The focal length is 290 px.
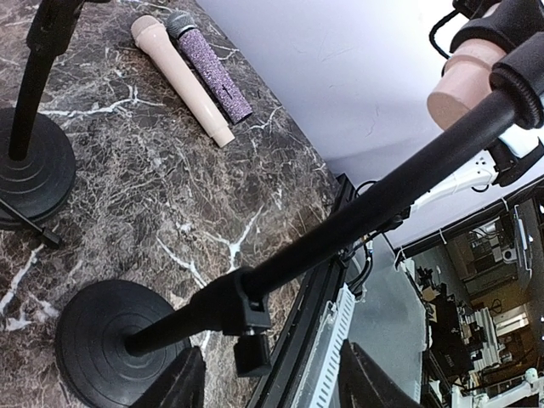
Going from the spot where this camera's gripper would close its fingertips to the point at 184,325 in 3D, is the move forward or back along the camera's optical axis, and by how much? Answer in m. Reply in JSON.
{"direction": "forward", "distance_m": 0.039}

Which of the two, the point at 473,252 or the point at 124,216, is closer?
the point at 124,216

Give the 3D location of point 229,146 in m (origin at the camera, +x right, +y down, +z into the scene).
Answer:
(-0.053, -0.086, 0.421)

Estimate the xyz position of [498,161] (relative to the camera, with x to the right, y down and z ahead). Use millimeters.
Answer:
(432, -82, 415)

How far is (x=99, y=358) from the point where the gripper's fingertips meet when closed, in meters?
0.147

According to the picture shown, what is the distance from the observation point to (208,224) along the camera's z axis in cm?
32.6

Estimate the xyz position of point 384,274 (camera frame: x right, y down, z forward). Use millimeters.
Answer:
(293, 171, 661)

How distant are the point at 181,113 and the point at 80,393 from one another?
1.124ft

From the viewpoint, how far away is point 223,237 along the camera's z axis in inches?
13.11

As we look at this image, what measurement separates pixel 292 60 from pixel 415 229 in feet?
1.844

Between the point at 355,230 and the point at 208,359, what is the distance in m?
0.221

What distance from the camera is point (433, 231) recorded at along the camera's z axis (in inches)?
28.45

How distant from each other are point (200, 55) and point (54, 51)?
1.162 feet

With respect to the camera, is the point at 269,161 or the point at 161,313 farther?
the point at 269,161

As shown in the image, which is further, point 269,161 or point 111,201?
point 269,161

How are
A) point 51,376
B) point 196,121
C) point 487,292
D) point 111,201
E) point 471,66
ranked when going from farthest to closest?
point 487,292, point 196,121, point 111,201, point 51,376, point 471,66

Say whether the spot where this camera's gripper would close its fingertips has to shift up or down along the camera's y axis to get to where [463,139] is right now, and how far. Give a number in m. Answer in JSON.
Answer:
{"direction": "up", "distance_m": 0.073}

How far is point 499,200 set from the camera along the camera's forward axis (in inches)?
23.50

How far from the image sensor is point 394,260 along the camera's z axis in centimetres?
76.3

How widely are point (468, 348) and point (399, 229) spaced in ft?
11.494

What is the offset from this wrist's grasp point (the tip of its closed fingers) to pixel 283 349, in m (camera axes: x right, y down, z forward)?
(0.020, 0.121, 0.231)

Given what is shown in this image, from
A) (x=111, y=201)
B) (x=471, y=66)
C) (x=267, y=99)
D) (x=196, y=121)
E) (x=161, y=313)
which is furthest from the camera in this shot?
(x=267, y=99)

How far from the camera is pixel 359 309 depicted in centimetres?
49.1

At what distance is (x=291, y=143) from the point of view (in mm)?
594

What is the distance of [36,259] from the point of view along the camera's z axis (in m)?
0.171

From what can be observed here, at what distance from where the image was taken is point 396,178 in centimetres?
8.2

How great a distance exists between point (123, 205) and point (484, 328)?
4577mm
